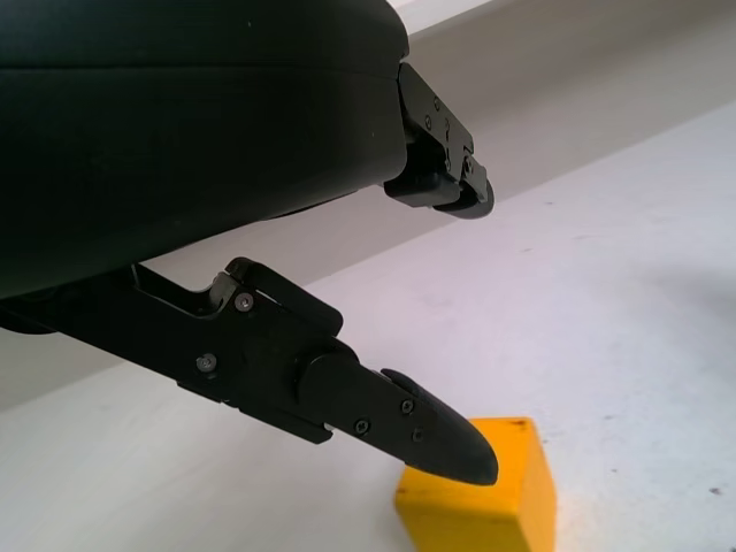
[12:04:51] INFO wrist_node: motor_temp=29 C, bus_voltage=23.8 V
What's the camera's distance to the spot at pixel 668,97? Answer in a sentence. Answer: Measured from the camera, the spot at pixel 668,97 is 516 millimeters away.
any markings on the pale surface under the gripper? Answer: Yes, it has a few small dark specks and scuffs scattered on it.
From where the camera sits, does the yellow block at 483,499 lie nearer than the spot at pixel 582,85? (Y/N) Answer: Y
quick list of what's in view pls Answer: gripper with two fingers, block, white surface
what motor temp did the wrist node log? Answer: The wrist node logged a motor temp of 29 C.
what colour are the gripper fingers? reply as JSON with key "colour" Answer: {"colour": "black"}
